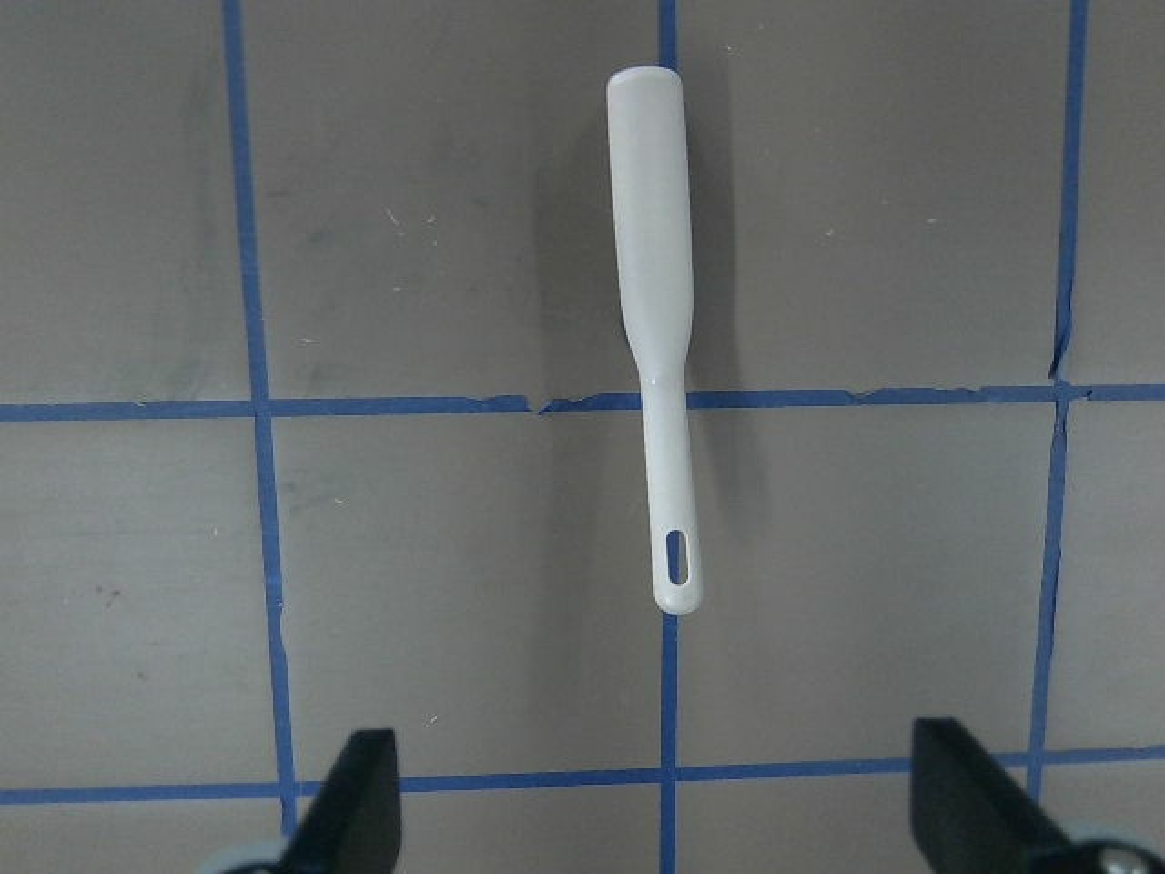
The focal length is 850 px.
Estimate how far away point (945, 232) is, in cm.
48.6
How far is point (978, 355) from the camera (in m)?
0.498
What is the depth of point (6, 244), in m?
0.465
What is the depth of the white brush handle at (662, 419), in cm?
42.1
